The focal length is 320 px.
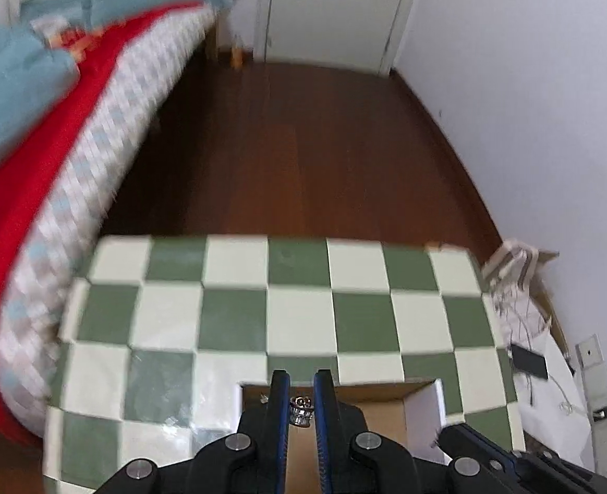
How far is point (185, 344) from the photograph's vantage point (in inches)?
11.96

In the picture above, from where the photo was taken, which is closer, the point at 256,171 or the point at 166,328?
the point at 166,328

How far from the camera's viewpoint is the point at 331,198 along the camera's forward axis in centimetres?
111.4

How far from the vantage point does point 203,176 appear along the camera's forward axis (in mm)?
1092

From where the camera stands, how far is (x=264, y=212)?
1.022 m

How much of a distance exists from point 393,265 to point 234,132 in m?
1.092

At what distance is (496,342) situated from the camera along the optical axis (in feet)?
1.182

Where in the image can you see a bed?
(10, 150)

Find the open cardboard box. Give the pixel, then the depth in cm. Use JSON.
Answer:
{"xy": [422, 400], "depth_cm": 26.7}

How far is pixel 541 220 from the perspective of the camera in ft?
2.734

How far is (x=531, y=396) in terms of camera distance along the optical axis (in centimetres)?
54.7

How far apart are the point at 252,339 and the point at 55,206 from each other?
360mm

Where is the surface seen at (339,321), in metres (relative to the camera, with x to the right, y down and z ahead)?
(0.041, 0.083, 0.347)

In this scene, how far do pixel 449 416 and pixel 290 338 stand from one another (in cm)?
20.3

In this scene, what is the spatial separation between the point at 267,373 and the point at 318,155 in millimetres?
1077

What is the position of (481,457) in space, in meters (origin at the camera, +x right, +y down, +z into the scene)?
(0.095, 0.104, 0.120)

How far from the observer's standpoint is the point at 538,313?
0.716 meters

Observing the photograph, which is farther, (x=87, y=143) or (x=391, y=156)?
(x=391, y=156)

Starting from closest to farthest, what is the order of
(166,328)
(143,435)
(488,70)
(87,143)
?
(143,435), (166,328), (87,143), (488,70)
